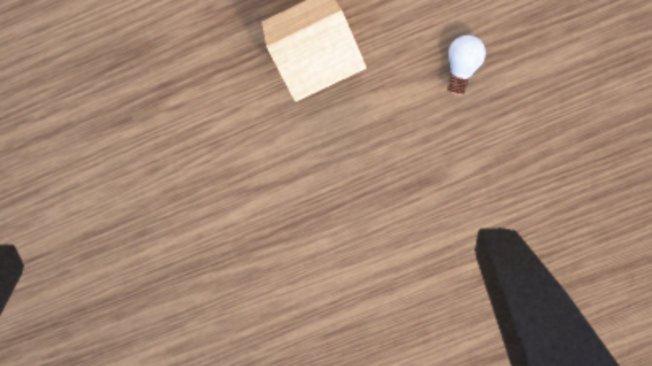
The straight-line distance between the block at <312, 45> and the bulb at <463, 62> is 10.2 centimeters.
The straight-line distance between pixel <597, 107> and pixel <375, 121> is 16.2 centimeters.
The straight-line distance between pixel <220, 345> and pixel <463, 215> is 22.5 centimeters.
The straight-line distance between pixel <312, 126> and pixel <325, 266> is 12.3 centimeters.
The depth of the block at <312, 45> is 30.2 centimeters.
